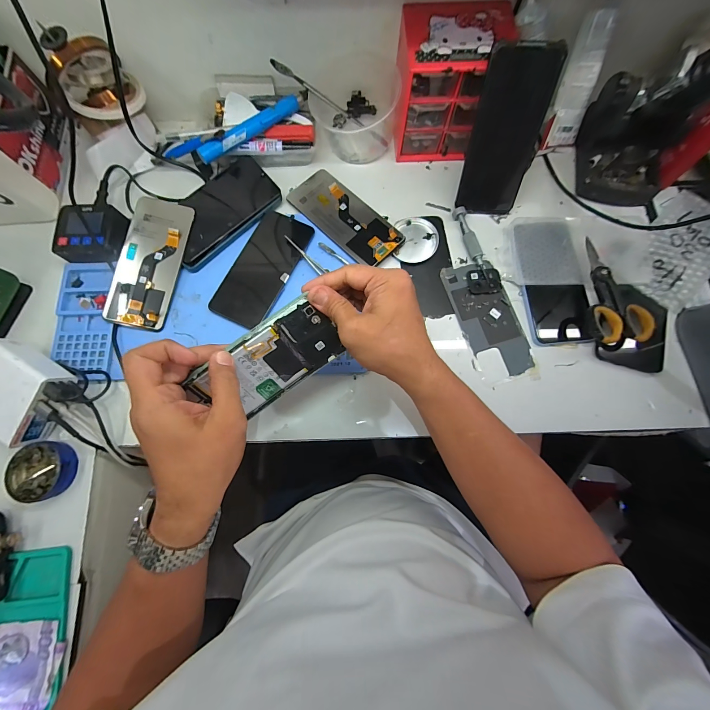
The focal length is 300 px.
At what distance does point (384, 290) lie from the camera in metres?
0.250

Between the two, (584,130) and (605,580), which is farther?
(584,130)

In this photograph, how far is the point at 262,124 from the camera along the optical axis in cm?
40.0

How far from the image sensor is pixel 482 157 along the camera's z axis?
38.0 cm

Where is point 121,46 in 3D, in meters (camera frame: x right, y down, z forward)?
(-0.289, -0.381, 0.374)

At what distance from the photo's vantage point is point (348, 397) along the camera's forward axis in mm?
363

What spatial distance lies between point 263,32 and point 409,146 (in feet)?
0.739

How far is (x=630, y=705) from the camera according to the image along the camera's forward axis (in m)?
0.181

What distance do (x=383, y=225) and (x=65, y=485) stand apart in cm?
48.1

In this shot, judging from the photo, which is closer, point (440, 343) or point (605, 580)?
point (605, 580)

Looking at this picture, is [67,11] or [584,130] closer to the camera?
[67,11]

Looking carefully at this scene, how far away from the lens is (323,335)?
303 mm

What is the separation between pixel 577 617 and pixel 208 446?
31.8 centimetres

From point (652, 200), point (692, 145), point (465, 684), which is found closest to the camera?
point (465, 684)

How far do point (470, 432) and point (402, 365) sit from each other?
0.287 ft

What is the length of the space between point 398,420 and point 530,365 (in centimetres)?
17.9

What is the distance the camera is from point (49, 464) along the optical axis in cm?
34.2

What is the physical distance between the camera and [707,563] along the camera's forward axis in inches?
32.09

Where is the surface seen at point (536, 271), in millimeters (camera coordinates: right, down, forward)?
(236, -109, 393)

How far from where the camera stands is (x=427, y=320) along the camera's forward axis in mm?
388

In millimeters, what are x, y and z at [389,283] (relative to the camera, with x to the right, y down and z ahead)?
(29, -59, 250)

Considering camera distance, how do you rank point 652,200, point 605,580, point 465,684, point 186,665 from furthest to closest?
point 652,200 → point 605,580 → point 186,665 → point 465,684

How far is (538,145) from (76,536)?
0.761 meters
